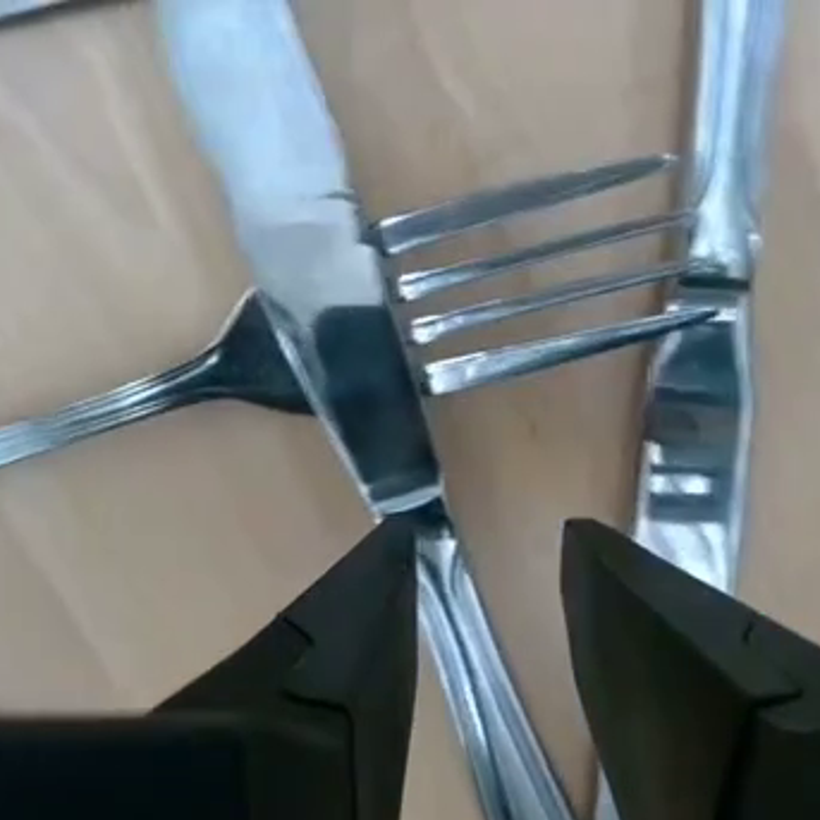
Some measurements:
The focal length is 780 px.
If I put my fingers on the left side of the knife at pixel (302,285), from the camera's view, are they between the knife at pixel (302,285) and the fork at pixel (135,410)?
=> Yes.
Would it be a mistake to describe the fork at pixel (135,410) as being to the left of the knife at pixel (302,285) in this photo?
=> No.
